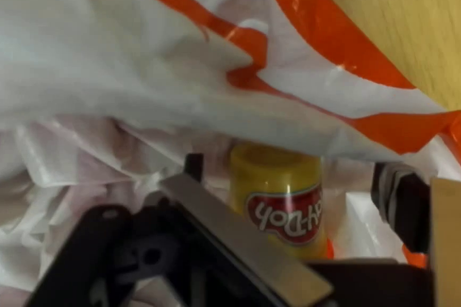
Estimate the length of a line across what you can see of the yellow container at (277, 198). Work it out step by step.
Real size ~ 3.8 cm
Opposite edges: (229, 201), (322, 201)
Size in pixels = 322 - 229 = 93 px
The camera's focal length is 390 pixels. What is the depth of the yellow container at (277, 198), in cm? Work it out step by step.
Distance from the camera = focal length * real size / size in pixels = 390 * 3.8 / 93 = 15.9 cm
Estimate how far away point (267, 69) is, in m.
0.15
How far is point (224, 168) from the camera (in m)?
0.17
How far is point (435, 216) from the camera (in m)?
0.11
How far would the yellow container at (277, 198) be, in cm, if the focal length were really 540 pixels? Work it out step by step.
Distance from the camera = focal length * real size / size in pixels = 540 * 3.8 / 93 = 22.1 cm
